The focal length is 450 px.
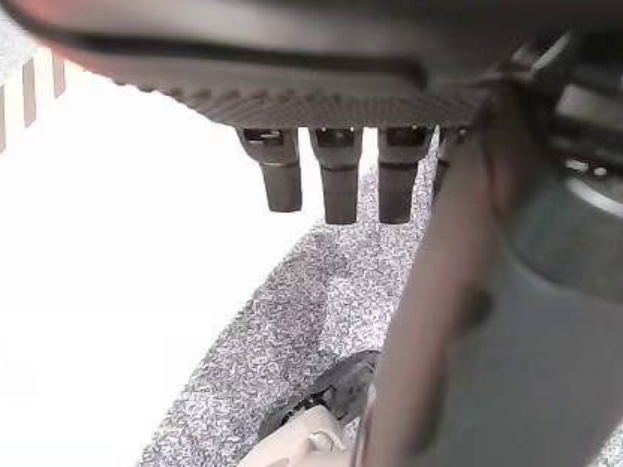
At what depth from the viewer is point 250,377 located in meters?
0.59

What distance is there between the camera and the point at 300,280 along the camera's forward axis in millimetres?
617

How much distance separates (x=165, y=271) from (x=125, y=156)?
175mm

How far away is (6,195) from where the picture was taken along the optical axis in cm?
65.7

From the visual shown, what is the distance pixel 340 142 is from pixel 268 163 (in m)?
0.03

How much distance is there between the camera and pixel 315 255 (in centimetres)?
62.6

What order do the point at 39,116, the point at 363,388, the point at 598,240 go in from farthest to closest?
1. the point at 39,116
2. the point at 363,388
3. the point at 598,240

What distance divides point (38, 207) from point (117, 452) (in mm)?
328

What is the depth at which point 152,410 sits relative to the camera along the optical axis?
1.901 ft

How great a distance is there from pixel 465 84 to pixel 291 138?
0.295 ft

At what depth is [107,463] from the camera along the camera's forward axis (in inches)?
22.29

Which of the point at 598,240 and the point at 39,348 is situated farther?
the point at 39,348

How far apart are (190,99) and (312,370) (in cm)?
54.8

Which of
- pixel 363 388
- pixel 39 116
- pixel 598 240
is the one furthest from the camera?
pixel 39 116

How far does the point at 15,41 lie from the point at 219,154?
1.123 feet

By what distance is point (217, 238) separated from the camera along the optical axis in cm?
63.6

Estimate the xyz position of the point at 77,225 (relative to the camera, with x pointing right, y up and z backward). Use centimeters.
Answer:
(-30.1, 1.1, -64.3)

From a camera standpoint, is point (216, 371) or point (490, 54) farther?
point (216, 371)

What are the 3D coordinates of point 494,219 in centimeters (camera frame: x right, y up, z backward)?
(2.1, 0.2, -5.0)

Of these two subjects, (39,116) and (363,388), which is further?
(39,116)

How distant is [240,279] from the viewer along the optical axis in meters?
0.62

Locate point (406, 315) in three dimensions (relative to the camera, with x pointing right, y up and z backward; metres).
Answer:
(0.015, -0.013, -0.070)

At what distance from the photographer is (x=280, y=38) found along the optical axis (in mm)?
51
